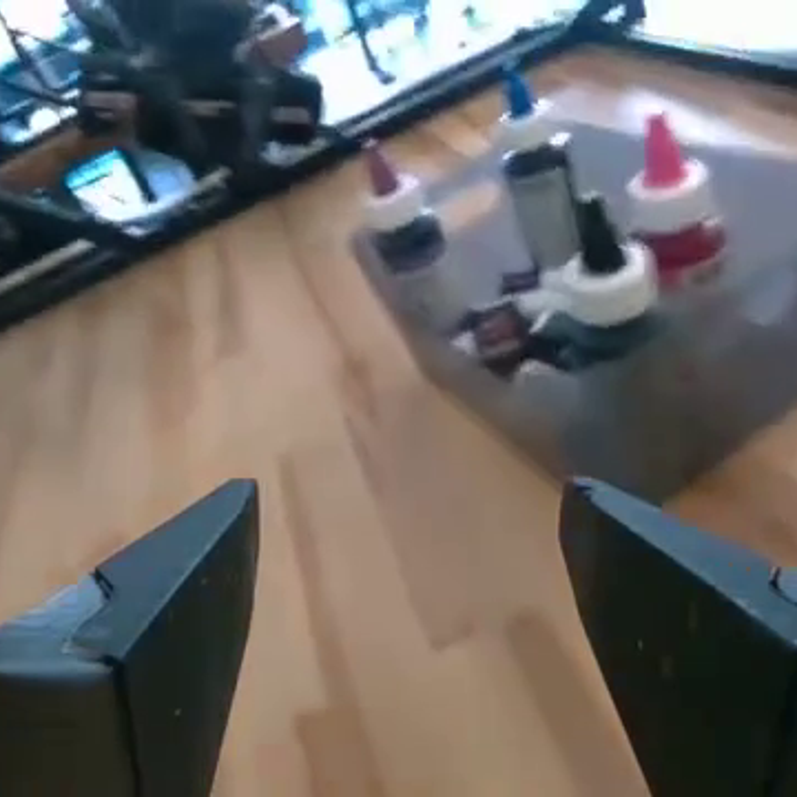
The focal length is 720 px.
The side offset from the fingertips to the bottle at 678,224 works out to 11 cm to the right.
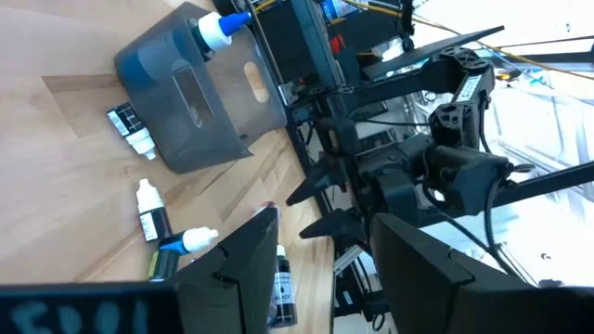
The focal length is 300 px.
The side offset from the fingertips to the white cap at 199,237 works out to 8 cm to the left.
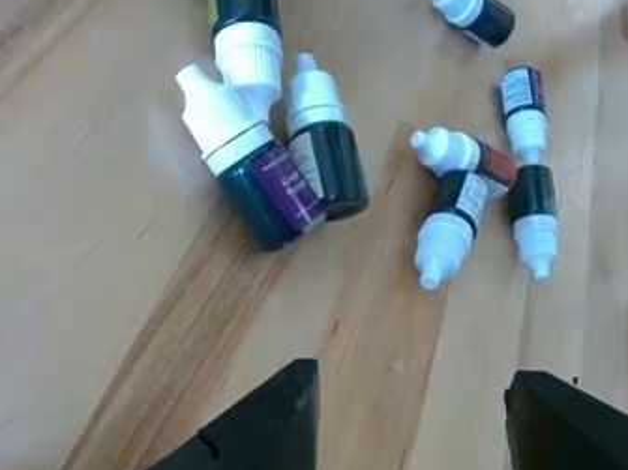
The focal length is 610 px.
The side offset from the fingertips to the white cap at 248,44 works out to 3 cm to the left.
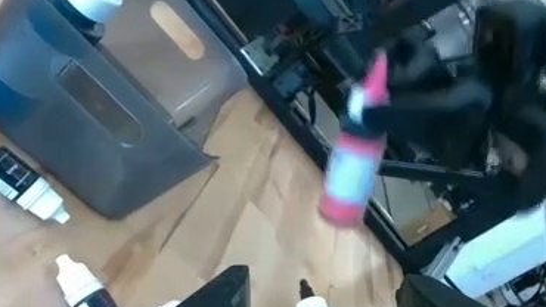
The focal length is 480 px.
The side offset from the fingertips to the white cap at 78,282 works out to 10 cm to the left.
